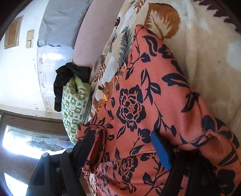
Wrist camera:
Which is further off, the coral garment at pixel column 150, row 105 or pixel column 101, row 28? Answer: Pixel column 101, row 28 is deeper.
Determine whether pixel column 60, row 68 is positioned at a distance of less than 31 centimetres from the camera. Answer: no
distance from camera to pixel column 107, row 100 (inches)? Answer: Maybe 10.6 inches.
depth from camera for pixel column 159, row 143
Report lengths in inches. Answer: Estimated at 3.3 inches.
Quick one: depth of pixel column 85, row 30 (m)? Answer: Pixel column 85, row 30 sits about 0.313 metres away.
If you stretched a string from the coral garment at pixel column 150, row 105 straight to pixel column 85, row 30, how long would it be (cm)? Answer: Close to 47.5 centimetres.
